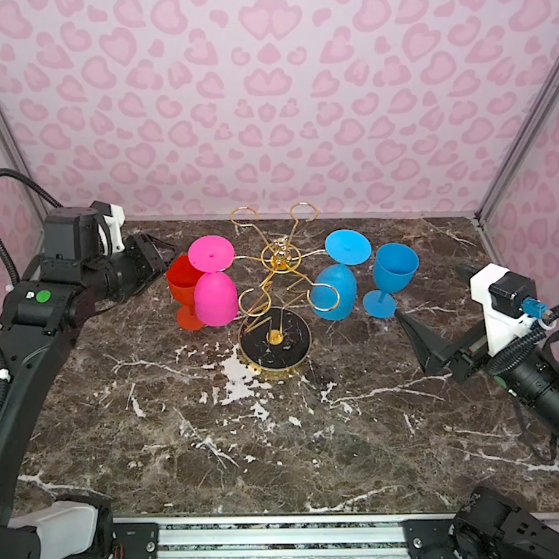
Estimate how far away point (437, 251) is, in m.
1.16
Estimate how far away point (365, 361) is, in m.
0.96
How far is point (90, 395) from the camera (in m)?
0.92
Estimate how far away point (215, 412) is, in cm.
89.7
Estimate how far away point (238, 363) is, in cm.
96.3
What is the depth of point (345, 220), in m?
1.22
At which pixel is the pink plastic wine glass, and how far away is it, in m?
(215, 305), 0.866 m
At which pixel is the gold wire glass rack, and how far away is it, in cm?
(274, 336), 97.4 cm
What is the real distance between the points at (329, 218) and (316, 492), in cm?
68.7
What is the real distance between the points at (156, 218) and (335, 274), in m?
0.59
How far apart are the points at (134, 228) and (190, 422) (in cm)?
54.4
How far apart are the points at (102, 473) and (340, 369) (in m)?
0.50
